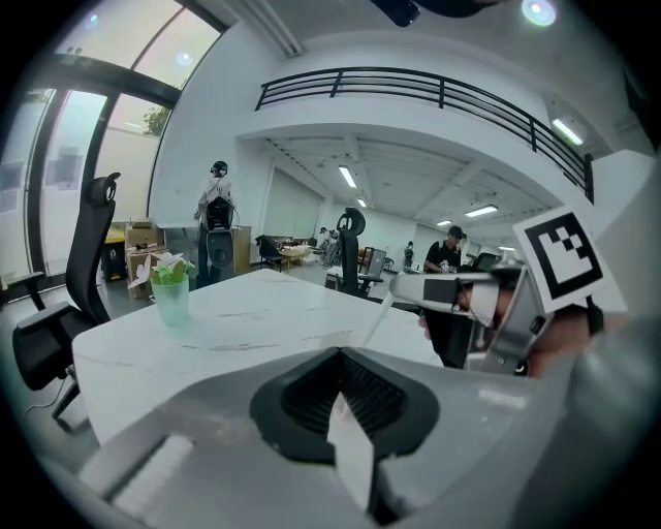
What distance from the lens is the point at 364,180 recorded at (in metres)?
3.831

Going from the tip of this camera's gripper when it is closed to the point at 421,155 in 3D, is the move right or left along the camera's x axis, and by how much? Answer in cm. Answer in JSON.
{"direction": "right", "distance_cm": 142.0}

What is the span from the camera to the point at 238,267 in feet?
9.831

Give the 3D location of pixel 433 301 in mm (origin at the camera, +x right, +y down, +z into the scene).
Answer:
(92, 31, 128)

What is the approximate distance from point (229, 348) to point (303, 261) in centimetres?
443.6

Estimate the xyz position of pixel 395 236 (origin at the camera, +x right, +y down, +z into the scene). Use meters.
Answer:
(2.057, -1.053, 4.952)

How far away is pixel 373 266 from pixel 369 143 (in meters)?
3.021

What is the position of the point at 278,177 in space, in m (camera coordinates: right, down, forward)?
(-1.381, -2.274, 3.478)

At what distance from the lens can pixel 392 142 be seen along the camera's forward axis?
1.909 m

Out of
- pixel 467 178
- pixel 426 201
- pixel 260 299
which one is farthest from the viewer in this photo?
pixel 426 201

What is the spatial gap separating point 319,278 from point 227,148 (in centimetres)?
335.0

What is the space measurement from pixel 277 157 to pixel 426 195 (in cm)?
385.6

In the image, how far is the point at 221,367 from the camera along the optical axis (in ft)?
0.664

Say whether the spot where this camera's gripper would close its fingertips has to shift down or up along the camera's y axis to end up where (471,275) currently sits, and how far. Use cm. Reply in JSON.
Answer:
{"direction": "up", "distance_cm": 4.7}

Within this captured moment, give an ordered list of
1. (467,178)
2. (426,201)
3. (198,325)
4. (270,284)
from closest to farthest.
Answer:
1. (198,325)
2. (270,284)
3. (467,178)
4. (426,201)

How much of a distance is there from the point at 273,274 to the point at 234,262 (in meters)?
2.812

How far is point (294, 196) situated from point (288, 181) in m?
0.530

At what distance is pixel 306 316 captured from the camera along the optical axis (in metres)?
0.431

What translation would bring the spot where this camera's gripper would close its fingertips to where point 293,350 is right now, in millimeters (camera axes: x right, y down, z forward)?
(-89, 118, 184)

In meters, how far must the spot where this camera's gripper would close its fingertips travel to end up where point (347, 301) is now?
0.489

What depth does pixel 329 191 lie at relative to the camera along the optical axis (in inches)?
200.58

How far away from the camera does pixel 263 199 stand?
3292 mm

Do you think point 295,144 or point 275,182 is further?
point 275,182

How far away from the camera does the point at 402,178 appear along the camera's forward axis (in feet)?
10.051

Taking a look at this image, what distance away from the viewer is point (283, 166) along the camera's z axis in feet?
11.347

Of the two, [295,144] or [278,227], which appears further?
[278,227]
